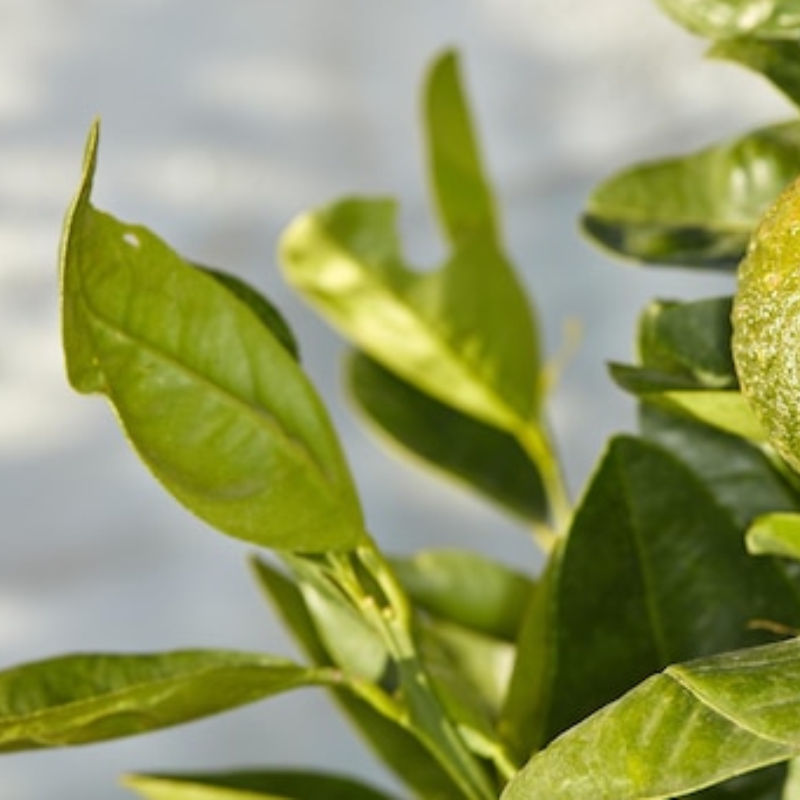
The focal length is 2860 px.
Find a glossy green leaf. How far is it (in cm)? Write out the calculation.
Pixel: (198, 385)
Opposite edges: (66, 217), (334, 545)
Span in the image = √((334 - 66)² + (545 - 217)²) = 424 px
Real span ≈ 6.4 cm
Distance = focal length · real span / span in the image = 2860 · 6.4 / 424 = 43.2 cm
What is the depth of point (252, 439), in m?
0.44
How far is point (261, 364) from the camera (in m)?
0.44
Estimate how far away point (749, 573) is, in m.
0.47
